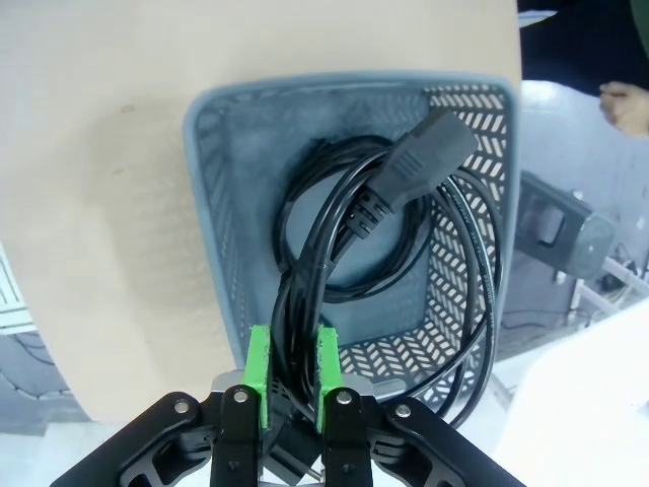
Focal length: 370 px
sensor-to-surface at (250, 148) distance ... 314 mm
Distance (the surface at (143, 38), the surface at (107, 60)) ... 38 mm
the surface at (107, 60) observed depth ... 254 mm
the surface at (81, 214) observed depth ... 303 mm
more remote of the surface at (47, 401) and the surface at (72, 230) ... The surface at (47, 401)
